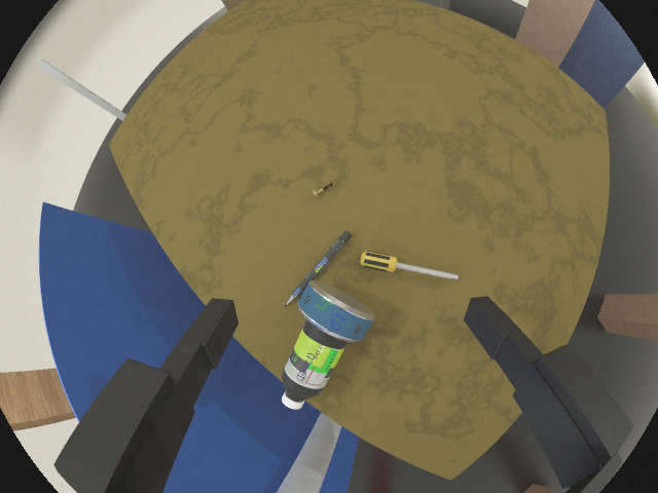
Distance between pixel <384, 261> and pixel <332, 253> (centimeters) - 6.8 centimeters
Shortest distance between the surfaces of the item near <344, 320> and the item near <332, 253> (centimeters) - 1.9 centimeters
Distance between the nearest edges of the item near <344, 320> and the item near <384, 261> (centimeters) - 4.1 centimeters
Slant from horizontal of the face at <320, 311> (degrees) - 13°
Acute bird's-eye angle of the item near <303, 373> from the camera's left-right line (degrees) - 66°
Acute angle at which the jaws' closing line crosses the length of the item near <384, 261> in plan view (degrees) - 13°
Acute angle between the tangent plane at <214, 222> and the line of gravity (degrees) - 90°
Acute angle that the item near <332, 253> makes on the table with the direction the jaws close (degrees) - 49°
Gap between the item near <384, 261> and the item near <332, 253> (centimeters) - 2.7 centimeters
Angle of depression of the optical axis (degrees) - 75°
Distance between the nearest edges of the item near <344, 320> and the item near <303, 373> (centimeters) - 0.5 centimeters
